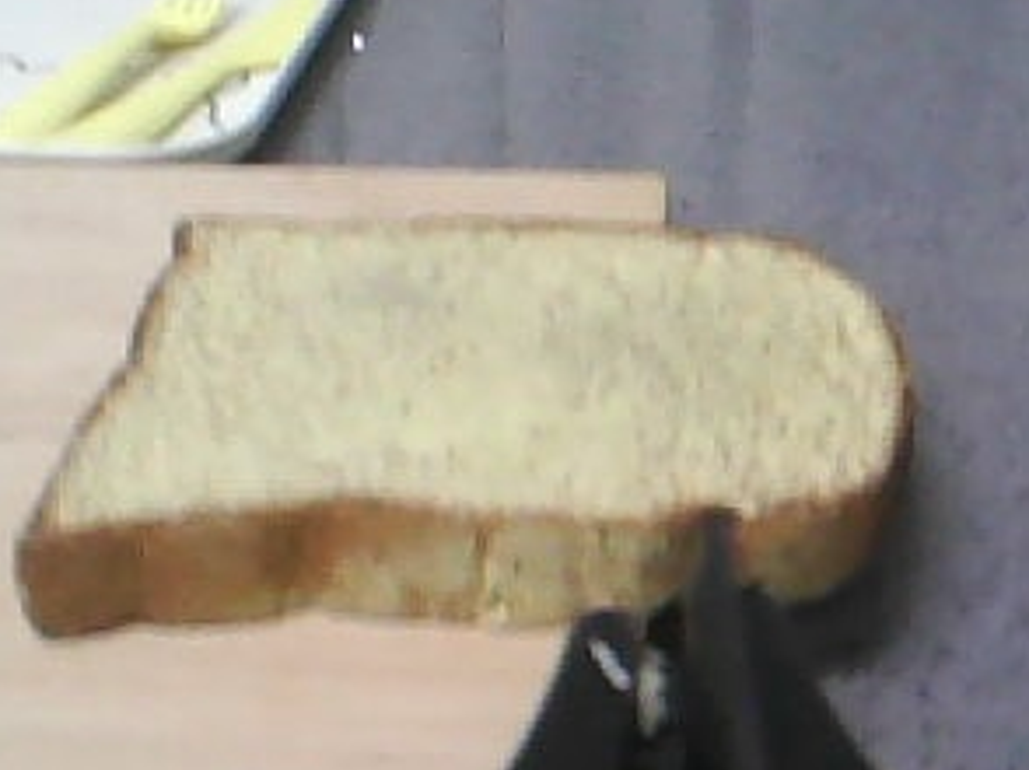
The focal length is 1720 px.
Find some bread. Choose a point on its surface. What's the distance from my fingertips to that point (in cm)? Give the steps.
Where the fingertips would meet: at (692, 736), depth ≈ 11.7 cm
Bread: at (358, 418), depth ≈ 28.8 cm
Ahead = object depth - fingertip depth = 28.8 - 11.7 = 17.1 cm
Right of the fingertips ≈ -5.1 cm
Down from the fingertips ≈ -0.6 cm
Total distance = √(ahead² + right² + down²) = √(17.1² + (-5.1)² + (-0.6)²) = 17.9 cm
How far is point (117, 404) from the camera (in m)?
0.290
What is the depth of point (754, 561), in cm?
26.7
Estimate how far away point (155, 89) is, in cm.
50.4
